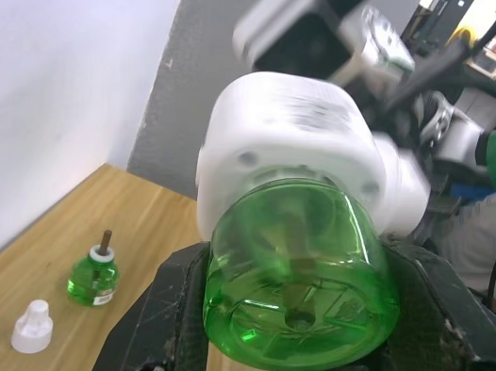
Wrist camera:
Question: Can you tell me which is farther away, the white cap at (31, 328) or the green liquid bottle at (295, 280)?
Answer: The white cap.

